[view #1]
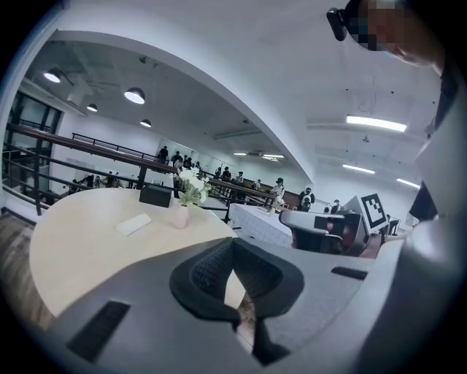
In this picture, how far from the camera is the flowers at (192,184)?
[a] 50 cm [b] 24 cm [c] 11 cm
a
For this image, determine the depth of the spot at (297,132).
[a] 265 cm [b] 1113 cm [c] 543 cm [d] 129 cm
a
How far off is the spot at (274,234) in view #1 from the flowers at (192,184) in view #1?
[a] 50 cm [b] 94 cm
b
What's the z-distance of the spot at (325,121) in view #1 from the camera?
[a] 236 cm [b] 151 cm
a
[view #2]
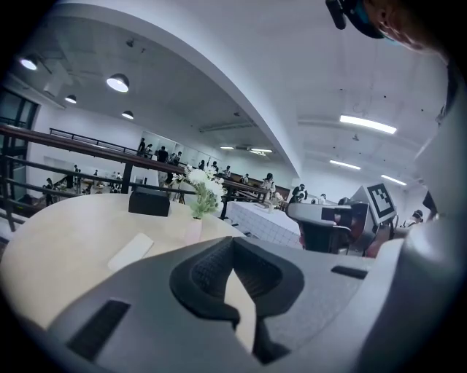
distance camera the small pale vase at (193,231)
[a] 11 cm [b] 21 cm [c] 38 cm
c
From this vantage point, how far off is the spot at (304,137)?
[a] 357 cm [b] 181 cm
a
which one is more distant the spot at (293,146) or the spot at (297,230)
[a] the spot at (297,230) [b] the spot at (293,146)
b
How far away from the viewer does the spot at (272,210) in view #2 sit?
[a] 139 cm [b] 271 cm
a
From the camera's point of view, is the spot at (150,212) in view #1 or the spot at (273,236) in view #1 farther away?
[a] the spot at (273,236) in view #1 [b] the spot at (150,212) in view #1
a
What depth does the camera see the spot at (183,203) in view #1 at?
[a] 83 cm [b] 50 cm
b
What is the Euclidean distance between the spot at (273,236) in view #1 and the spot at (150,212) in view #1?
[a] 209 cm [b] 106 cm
b
